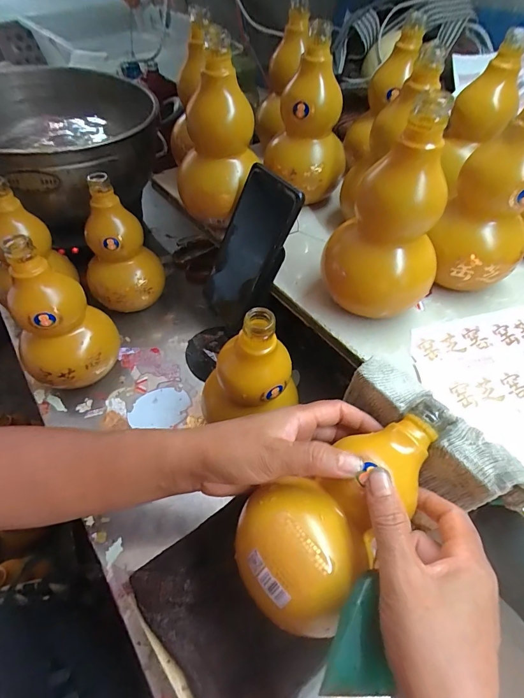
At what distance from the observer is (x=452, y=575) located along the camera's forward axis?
0.657ft

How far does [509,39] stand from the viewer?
1.214 feet

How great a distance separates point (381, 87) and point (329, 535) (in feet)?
1.673

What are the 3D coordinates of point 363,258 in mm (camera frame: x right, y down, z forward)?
(89, -80, 321)

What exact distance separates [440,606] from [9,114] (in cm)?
74.6

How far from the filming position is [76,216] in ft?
1.581

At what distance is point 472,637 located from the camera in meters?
0.179

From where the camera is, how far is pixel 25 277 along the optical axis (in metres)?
0.332

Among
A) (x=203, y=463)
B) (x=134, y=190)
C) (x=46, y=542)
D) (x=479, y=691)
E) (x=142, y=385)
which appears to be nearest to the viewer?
(x=479, y=691)

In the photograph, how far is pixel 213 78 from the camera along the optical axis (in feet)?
1.068

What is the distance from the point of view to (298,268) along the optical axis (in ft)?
1.585

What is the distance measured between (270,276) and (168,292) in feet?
0.786

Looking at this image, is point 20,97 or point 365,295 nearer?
point 365,295

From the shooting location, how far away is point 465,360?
1.085 ft

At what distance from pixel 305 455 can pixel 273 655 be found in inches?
6.18

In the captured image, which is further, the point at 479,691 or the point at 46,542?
the point at 46,542

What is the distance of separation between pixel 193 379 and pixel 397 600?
12.67 inches

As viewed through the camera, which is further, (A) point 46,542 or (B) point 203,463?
(A) point 46,542

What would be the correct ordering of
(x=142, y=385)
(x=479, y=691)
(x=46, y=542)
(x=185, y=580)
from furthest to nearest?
(x=46, y=542) > (x=142, y=385) > (x=185, y=580) > (x=479, y=691)

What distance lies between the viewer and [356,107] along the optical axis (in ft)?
1.751

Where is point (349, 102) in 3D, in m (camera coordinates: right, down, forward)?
(0.129, -0.363, 0.534)

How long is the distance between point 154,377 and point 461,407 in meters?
0.334

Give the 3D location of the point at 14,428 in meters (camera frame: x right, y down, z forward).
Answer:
(-0.202, 0.066, 0.298)
